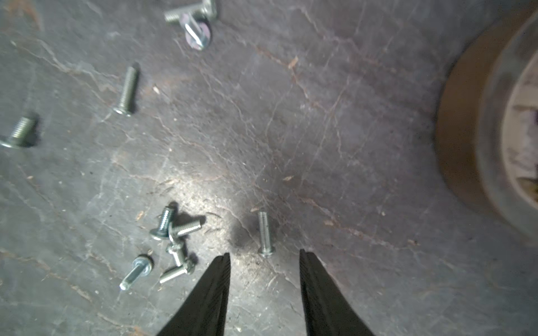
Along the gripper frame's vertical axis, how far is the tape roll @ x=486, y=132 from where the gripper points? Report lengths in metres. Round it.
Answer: up: 0.06
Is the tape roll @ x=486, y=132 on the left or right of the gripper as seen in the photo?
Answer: right
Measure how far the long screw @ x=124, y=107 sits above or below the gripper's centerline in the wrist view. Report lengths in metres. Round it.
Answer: up: 0.07
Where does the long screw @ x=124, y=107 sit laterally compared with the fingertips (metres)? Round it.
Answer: left: 0.07
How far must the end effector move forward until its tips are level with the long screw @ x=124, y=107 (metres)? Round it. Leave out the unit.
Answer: 0.03
